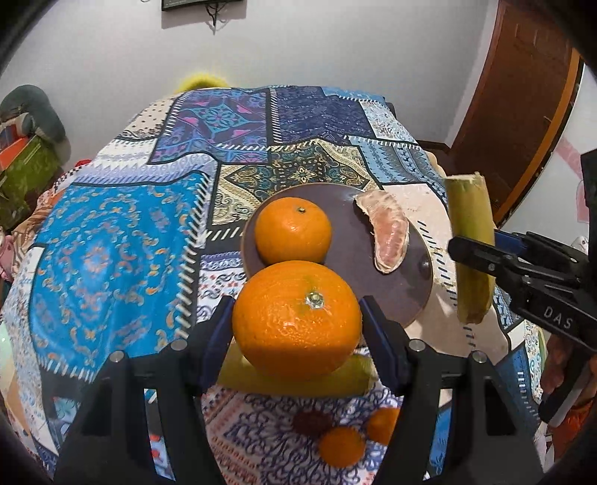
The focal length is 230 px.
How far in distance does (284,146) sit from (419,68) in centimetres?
155.1

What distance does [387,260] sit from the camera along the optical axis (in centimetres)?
21.4

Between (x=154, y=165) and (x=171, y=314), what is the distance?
23.1 cm

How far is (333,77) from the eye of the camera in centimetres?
108.2

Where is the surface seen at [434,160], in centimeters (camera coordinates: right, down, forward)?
(30.0, -17.6, 42.4)

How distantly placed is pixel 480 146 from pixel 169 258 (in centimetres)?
221.6

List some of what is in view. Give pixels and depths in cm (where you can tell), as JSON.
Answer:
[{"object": "dark red fruit", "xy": [312, 424], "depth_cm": 12.9}, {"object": "peeled pomelo segment", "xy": [388, 235], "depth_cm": 22.6}, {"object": "patchwork cloth", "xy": [112, 261], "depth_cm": 17.2}, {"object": "wooden door", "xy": [522, 112]}, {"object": "dark brown plate", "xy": [358, 276], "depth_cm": 21.4}]

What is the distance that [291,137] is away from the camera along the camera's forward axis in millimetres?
367

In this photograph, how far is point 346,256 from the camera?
228mm

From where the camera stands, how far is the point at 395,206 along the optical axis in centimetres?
23.9

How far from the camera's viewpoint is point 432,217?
28.4cm

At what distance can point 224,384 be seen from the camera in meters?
0.129

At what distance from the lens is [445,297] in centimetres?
21.4

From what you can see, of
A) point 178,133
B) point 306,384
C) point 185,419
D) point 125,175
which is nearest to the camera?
point 185,419

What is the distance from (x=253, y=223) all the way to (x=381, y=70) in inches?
58.28

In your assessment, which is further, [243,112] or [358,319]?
[243,112]

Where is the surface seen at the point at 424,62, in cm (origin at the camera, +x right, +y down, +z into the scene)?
(87.0, -124.4, 105.3)

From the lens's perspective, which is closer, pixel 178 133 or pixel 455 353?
pixel 455 353
